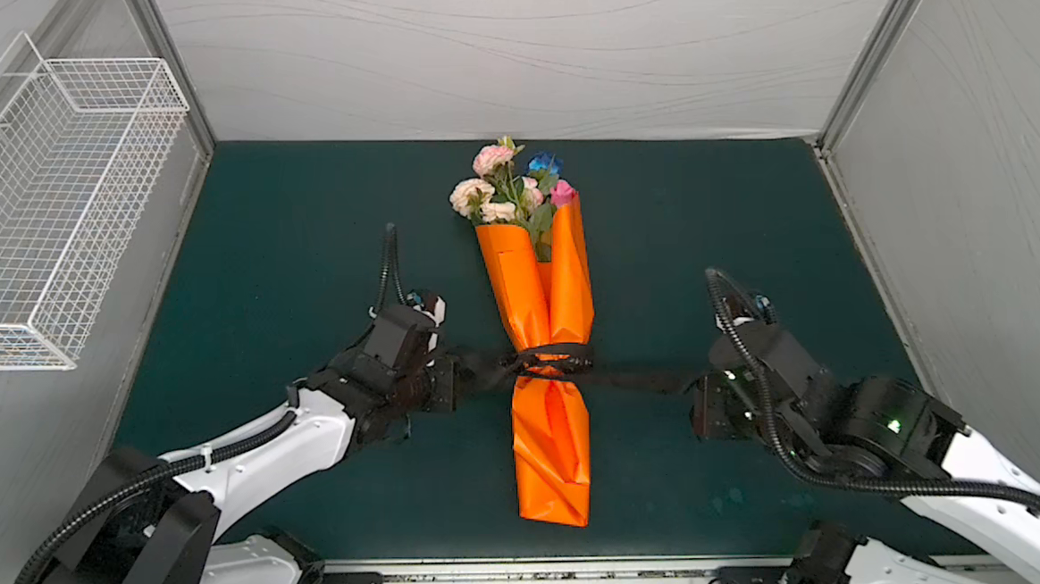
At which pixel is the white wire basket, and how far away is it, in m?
(6, 246), 0.696 m
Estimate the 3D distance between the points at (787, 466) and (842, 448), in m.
0.046
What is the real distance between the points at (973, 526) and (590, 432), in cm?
44.8
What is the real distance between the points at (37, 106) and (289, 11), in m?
0.395
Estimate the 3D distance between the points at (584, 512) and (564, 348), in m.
0.208
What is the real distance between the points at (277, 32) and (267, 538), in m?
0.745
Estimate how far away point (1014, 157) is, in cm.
84.0
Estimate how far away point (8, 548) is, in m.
0.745
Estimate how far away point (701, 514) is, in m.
0.824
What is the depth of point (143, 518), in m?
0.470
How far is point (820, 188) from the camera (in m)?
1.199
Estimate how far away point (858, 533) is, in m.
0.668
